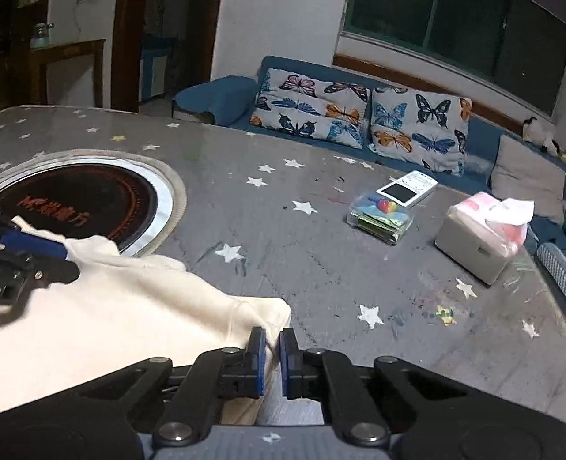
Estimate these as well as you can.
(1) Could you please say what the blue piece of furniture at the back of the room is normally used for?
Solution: Sitting on
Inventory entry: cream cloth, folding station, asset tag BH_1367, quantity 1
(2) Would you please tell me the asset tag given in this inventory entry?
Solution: BH_1367
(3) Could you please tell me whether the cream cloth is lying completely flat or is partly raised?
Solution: The cream cloth is partly raised.
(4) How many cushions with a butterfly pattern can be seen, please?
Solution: There are two cushions with a butterfly pattern.
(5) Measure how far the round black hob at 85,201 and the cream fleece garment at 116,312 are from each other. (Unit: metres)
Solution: 0.20
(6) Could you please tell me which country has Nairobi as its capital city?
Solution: Nairobi is the capital city of Kenya.
